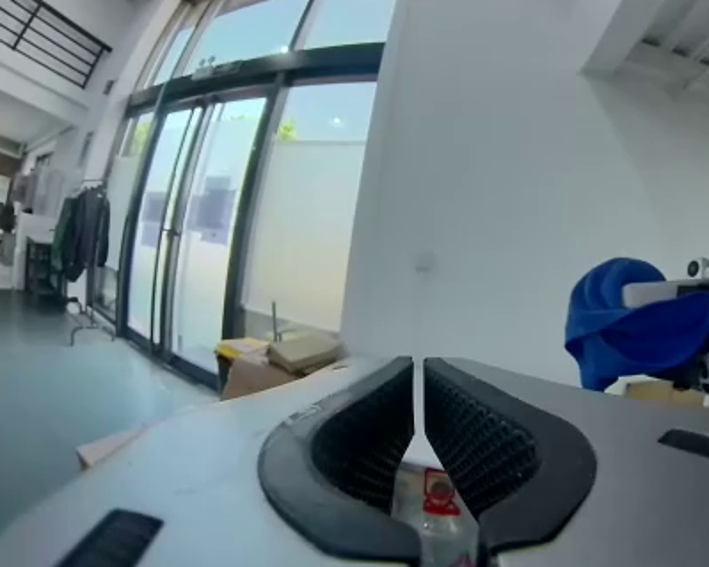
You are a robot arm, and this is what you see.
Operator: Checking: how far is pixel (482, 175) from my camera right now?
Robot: Pixel (482, 175) has a depth from the camera of 107.4 centimetres.
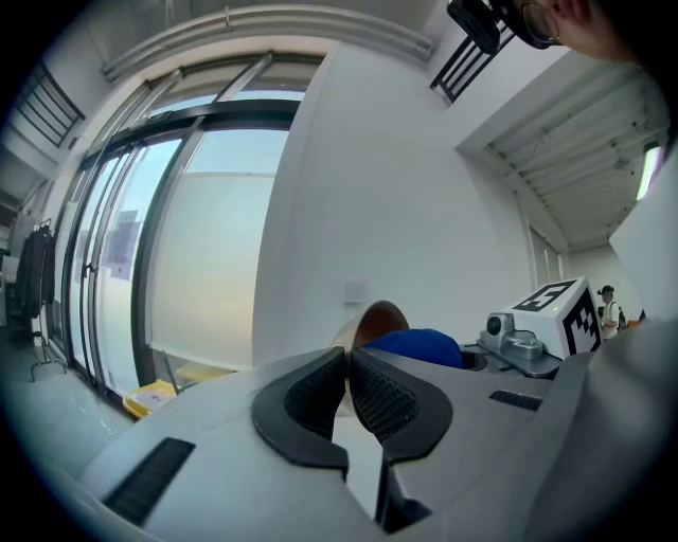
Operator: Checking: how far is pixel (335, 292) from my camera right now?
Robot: Pixel (335, 292) has a depth from the camera of 60.1 centimetres.
